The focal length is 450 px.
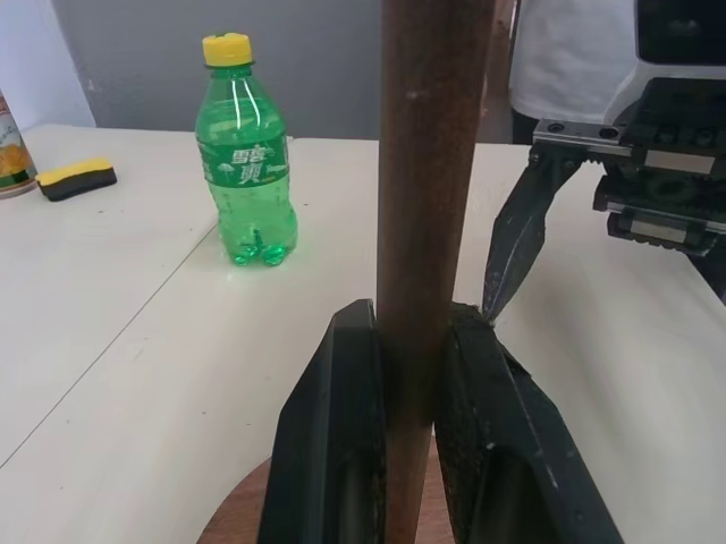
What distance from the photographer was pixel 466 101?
0.060 m

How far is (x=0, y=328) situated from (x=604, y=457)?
0.374m

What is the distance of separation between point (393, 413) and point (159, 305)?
27.7 cm

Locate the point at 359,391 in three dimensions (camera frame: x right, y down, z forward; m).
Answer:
(-0.001, 0.018, 0.067)

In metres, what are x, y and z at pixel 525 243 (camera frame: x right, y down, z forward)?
(0.058, -0.011, 0.160)

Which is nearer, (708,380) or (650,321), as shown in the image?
(708,380)

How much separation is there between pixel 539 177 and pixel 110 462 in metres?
0.236

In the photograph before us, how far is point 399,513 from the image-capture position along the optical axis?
101mm

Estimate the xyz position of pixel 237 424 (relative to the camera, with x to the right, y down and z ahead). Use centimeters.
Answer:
(-6.5, 7.9, 23.3)

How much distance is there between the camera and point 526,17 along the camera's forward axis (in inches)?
32.11

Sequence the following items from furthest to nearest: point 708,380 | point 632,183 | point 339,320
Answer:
point 708,380, point 632,183, point 339,320

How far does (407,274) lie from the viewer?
0.231 feet

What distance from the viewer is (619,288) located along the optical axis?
31.3 centimetres

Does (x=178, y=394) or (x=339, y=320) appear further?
(x=178, y=394)

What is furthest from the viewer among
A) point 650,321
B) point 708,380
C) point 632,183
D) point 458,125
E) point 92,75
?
point 92,75

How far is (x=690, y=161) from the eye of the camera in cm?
14.2

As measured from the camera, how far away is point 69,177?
1.510ft

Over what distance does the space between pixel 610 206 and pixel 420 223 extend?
14.2 cm

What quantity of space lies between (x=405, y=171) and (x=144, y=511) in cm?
20.5

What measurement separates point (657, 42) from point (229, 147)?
23.8 centimetres

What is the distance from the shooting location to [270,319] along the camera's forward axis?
0.303 metres

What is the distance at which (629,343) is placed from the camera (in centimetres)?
27.0
